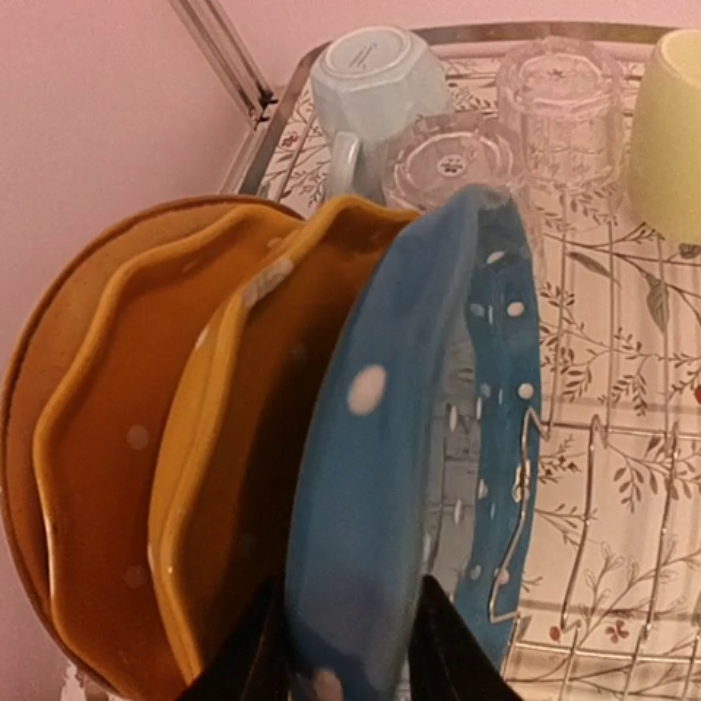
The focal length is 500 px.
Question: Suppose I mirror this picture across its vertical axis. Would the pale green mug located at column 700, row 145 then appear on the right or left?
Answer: left

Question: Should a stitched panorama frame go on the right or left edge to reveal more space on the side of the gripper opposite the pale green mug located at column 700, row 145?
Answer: left

